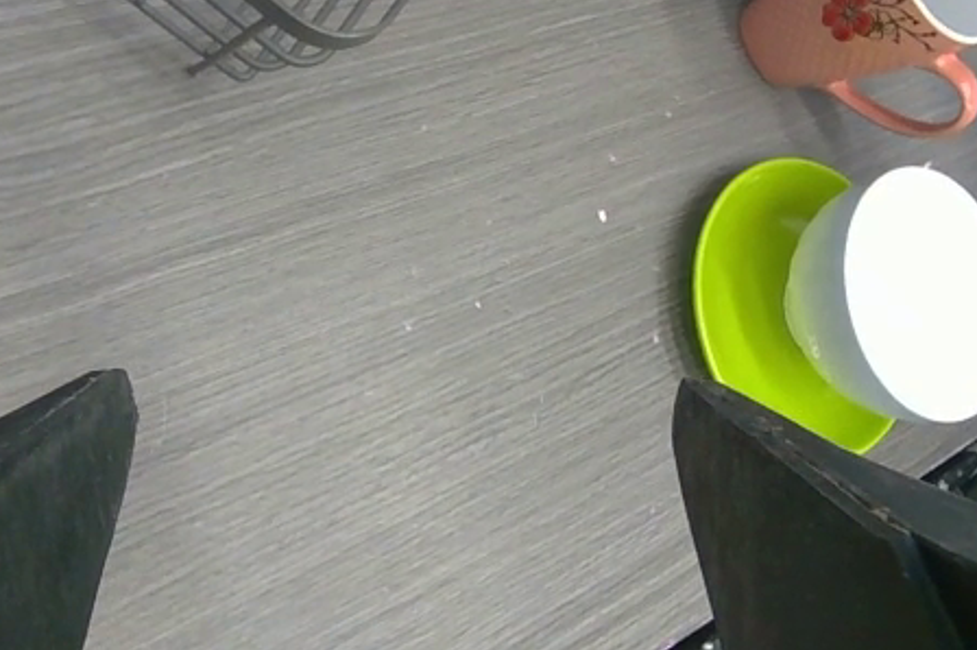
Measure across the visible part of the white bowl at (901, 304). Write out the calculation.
Real size ≈ 11.4 cm
Edges: (901, 169), (901, 417)
Size in the image = 417 - 169 = 248 px
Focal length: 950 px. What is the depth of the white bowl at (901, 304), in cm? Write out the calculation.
Distance = focal length × real size / size in the image = 950 × 11.4 / 248 = 43.7 cm
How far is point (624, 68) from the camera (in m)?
0.458
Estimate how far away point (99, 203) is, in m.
0.338
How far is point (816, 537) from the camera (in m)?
0.096
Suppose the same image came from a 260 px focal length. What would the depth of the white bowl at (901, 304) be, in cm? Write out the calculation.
Distance = focal length × real size / size in the image = 260 × 11.4 / 248 = 12.0 cm
